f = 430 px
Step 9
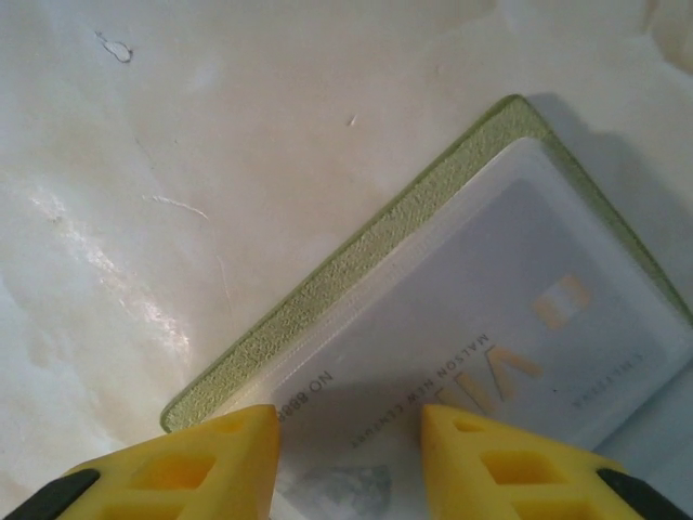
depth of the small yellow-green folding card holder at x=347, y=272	9 cm
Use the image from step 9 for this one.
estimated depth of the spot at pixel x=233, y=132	9 cm
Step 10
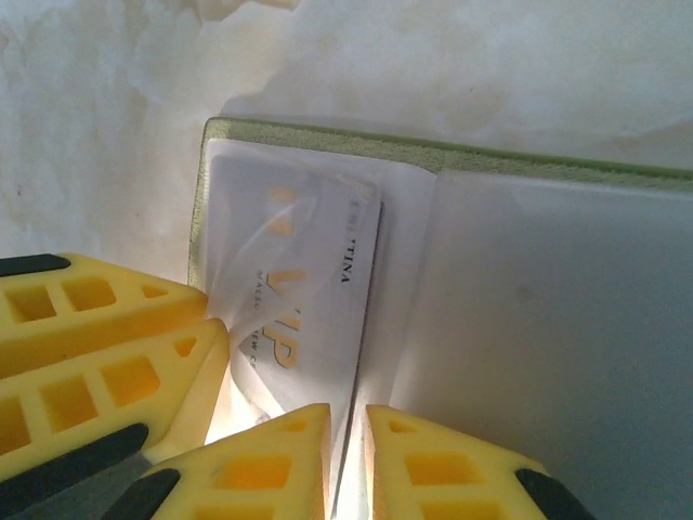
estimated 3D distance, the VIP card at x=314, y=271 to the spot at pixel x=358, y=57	5 cm
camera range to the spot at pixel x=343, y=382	10 cm
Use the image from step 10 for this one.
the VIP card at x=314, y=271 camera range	10 cm
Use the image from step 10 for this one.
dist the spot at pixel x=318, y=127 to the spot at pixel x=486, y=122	4 cm
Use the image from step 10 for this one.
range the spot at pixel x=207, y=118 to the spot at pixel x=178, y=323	6 cm
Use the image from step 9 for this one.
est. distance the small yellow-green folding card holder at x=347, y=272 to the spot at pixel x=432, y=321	2 cm
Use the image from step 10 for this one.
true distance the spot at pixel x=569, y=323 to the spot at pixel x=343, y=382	5 cm
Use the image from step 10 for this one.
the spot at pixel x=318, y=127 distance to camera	10 cm
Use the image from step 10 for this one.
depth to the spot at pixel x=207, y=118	13 cm
